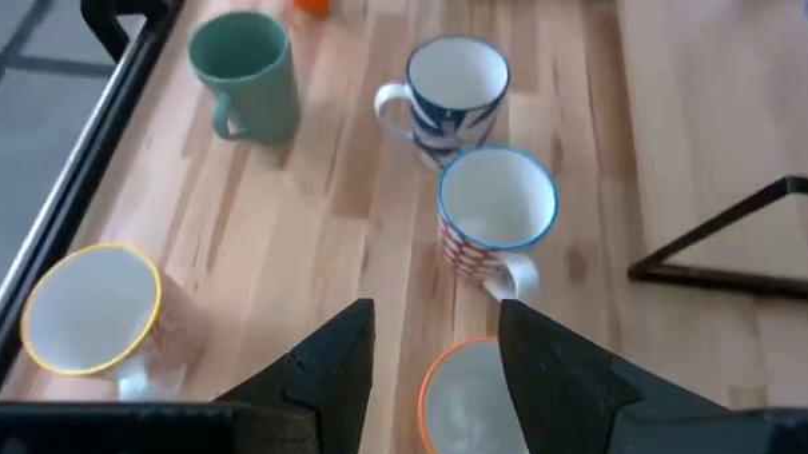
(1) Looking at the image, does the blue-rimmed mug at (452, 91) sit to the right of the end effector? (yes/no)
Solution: Yes
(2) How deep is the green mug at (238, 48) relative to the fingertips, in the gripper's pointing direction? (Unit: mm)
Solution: 361 millimetres
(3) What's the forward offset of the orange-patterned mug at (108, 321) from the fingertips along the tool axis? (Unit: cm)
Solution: 14.2 centimetres
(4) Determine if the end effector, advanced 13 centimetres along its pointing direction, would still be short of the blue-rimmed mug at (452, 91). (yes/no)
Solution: Yes
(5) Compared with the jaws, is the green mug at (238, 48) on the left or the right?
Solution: Left
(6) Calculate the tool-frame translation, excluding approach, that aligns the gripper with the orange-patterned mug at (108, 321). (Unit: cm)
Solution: 19.8 centimetres to the left / 8.3 centimetres down
